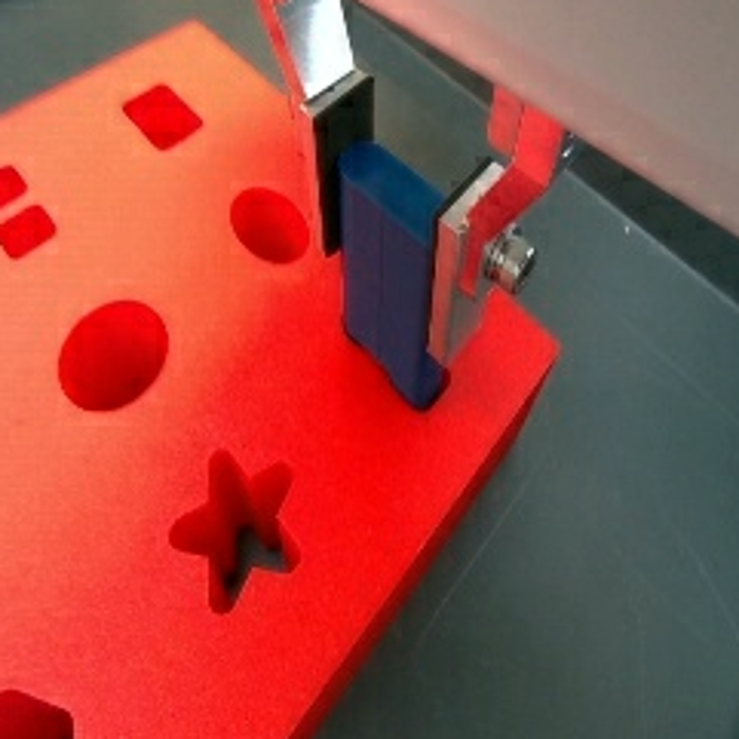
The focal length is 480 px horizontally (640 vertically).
Query: What's the distance to the spot at pixel (611, 525) from the camera position, in m? Digits only.
Result: 0.197
Query: Guess how far the star located at (240, 522) is from the lens. (Unit: m) Digits only.
Result: 0.178
Query: The small square located at (167, 111) vs the spot at pixel (38, 154): how much deeper into the scene is the first, in m? Digits only.
Result: 0.032
Query: Report the point-to-point distance between the spot at pixel (249, 348) and the small square located at (167, 111). (Unit: m) Digits only.
Result: 0.125
Query: Camera-to-spot at pixel (375, 323) range, in m? Digits only.
Result: 0.150
